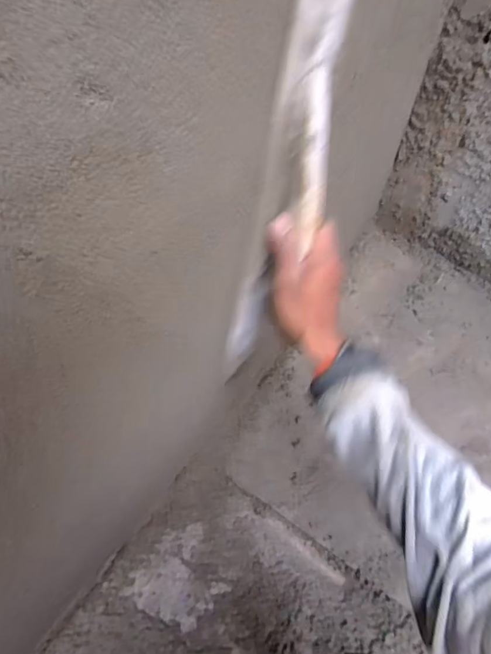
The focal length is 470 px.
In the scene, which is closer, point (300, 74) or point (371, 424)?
point (300, 74)

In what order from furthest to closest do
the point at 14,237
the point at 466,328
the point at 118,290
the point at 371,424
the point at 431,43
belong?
the point at 466,328 > the point at 431,43 > the point at 371,424 > the point at 118,290 > the point at 14,237

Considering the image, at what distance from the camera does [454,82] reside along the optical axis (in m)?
0.625

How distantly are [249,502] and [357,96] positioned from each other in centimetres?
58.4

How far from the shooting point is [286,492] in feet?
2.413

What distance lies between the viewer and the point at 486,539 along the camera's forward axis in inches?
13.62

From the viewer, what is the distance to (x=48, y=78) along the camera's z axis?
0.180m

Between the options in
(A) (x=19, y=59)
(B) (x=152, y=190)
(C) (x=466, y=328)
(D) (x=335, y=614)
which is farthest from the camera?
(C) (x=466, y=328)

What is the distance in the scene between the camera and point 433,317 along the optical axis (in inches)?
34.24

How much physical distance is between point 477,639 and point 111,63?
1.270ft

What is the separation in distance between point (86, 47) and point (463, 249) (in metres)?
0.829

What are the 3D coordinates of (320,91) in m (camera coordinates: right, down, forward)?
(0.060, -0.189, 0.357)

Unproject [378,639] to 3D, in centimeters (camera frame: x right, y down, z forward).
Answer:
(17.6, 40.7, 64.5)

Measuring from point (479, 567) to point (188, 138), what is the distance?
1.161ft

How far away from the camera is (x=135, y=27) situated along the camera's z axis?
0.199m

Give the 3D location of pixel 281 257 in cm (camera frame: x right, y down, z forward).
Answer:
(3.5, -6.7, 44.3)

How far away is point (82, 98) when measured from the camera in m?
0.199

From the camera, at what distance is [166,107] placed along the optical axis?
0.244 meters

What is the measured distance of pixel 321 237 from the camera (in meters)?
0.454

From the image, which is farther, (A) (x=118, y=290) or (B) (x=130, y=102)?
(A) (x=118, y=290)

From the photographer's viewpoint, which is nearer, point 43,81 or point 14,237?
point 43,81

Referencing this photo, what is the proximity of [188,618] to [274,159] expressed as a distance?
2.022ft

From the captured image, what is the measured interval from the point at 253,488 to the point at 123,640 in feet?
0.823
